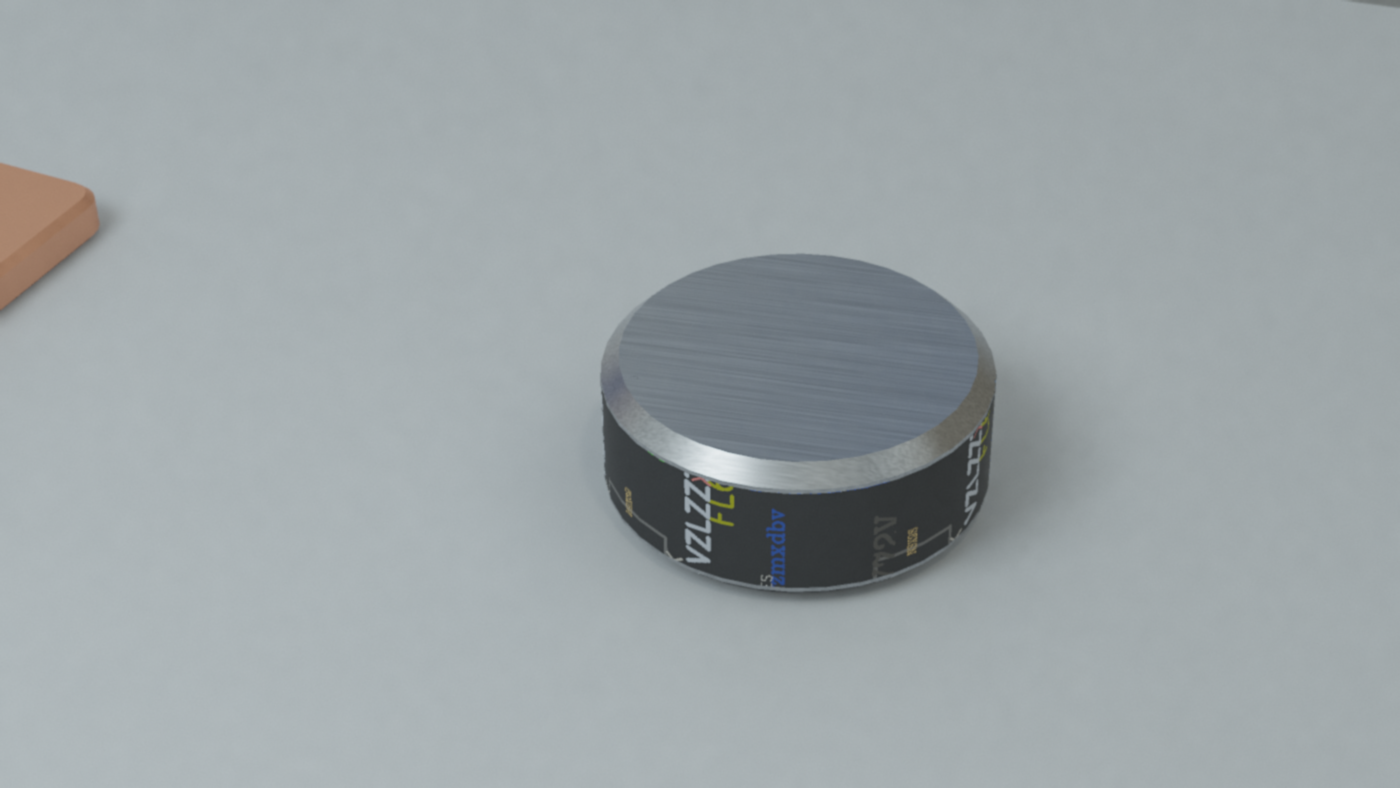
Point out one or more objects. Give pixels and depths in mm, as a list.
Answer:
- can (797, 422): 512 mm

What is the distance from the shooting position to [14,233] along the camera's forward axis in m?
0.617

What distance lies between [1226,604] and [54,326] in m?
0.287

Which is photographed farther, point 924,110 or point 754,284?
point 924,110

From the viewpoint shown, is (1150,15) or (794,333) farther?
(1150,15)

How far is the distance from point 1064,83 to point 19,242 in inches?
11.29

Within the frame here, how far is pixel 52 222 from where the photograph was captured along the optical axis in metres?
0.621

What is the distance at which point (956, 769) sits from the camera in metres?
0.480

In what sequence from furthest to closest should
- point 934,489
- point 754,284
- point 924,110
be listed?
point 924,110, point 754,284, point 934,489

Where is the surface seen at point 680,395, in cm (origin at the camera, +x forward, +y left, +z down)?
(52.0, 0.4, 0.0)

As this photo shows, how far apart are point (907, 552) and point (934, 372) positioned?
0.127 feet

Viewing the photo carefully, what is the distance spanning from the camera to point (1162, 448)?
56.1 cm

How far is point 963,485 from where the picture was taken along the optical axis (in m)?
0.522

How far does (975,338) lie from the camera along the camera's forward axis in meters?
0.536

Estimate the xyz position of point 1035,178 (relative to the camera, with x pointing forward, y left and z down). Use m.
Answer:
(0.655, -0.088, -0.057)

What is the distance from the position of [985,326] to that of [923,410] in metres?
0.091

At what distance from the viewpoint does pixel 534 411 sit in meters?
0.575

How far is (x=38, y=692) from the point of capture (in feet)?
1.642
